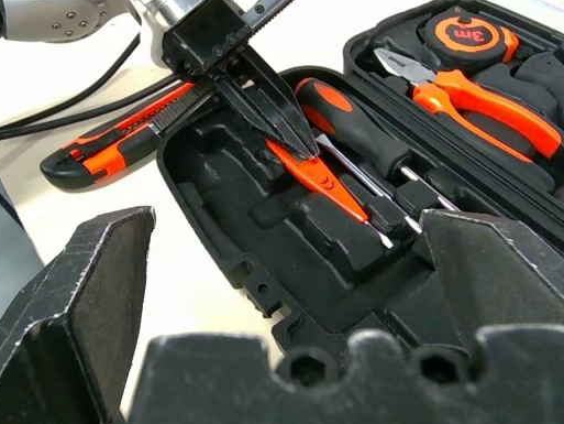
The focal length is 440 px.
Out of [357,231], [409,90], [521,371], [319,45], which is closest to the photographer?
[521,371]

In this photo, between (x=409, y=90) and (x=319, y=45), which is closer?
(x=409, y=90)

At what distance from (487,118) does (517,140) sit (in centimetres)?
2.2

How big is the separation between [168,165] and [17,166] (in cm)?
11.8

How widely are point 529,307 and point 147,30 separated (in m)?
0.20

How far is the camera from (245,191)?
0.792 feet

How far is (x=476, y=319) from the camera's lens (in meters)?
0.08

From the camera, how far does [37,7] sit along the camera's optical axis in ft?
0.72

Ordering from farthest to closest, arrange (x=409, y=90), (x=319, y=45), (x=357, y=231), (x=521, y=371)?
1. (x=319, y=45)
2. (x=409, y=90)
3. (x=357, y=231)
4. (x=521, y=371)

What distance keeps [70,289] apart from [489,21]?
334 millimetres

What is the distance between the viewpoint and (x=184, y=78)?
244 mm

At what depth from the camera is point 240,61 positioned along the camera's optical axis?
9.24 inches

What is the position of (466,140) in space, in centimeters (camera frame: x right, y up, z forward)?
(9.9, 3.9, 23.9)

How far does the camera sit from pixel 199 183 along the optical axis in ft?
0.81

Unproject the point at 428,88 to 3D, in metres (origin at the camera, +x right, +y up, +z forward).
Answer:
(0.087, 0.074, 0.263)

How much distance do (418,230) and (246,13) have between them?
13.6 centimetres

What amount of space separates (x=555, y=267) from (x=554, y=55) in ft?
0.89

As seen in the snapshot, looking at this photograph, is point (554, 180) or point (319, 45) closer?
point (554, 180)

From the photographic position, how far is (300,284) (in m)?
0.21

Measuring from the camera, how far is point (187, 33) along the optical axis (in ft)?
0.68

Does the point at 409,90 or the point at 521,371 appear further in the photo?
the point at 409,90

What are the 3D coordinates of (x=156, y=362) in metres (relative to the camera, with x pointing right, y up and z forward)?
(-0.015, -0.018, 0.051)

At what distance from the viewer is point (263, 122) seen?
0.782ft
